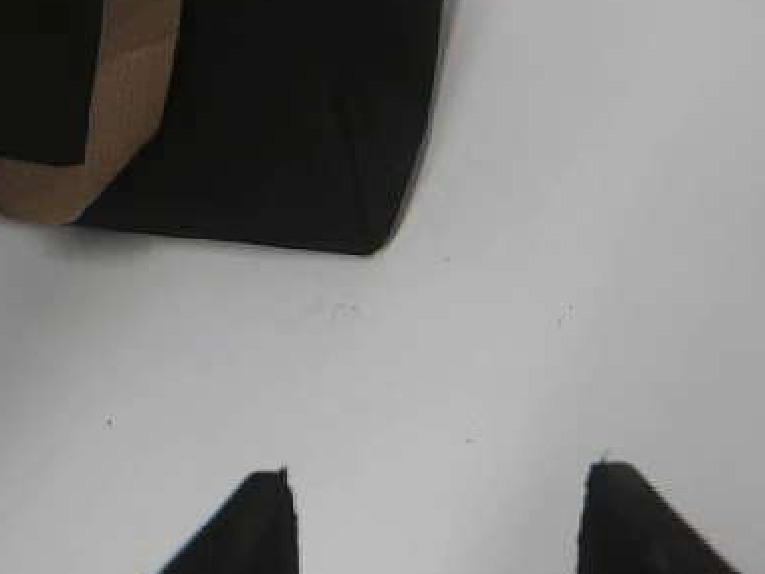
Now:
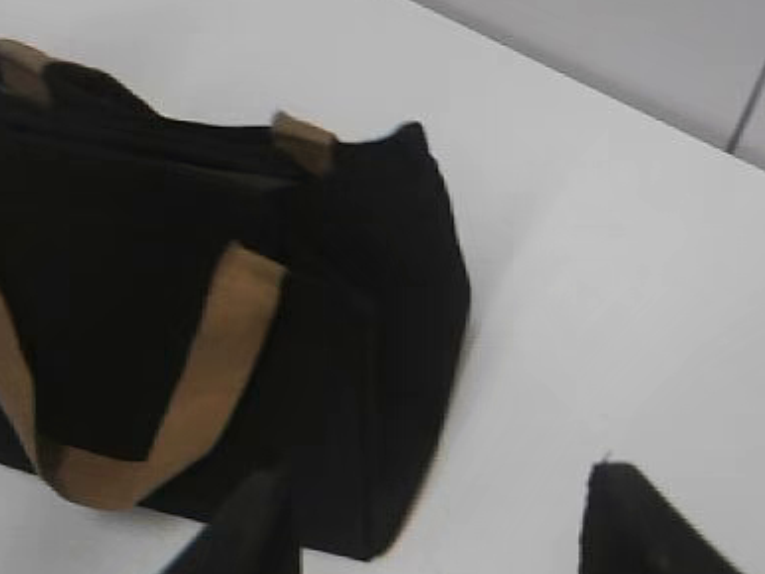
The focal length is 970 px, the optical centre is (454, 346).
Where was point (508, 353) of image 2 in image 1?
[491, 18]
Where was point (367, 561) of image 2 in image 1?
[366, 256]
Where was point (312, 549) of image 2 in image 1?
[301, 255]
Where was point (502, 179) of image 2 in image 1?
out of view
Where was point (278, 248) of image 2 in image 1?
out of view
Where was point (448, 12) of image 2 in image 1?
out of view
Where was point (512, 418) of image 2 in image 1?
[505, 88]
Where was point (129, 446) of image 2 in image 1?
[66, 145]
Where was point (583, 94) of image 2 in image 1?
out of view
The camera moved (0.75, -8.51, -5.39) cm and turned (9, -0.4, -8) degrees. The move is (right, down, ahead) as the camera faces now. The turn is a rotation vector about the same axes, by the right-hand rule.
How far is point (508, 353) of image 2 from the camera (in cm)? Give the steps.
Match in image 1: (491, 18)
Lens distortion: small
With the camera's turn undone = (491, 18) rotated by (-9, 0.4, 8) degrees = (529, 188)
Shift in y = 188 - 353 = -165 px
Pixels from centre = 188 - 346 = -158 px
Depth = (focal length * move down - pixels from centre * move ahead) / shift = (970 * (-8.51) - (-158) * (-5.39)) / (-165) = (-8254.7 - 851.62) / (-165) = -9106.32 / (-165) = 55.2 cm
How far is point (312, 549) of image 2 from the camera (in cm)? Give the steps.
Match in image 1: (301, 255)
Lens distortion: small
With the camera's turn undone = (301, 255) rotated by (-9, 0.4, 8) degrees = (312, 387)
Shift in y = 387 - 549 = -162 px
Pixels from centre = 387 - 346 = 41 px
Depth = (focal length * move down - pixels from centre * move ahead) / shift = (970 * (-8.51) - 41 * (-5.39)) / (-162) = (-8254.7 - (-220.99)) / (-162) = -8033.71 / (-162) = 49.6 cm
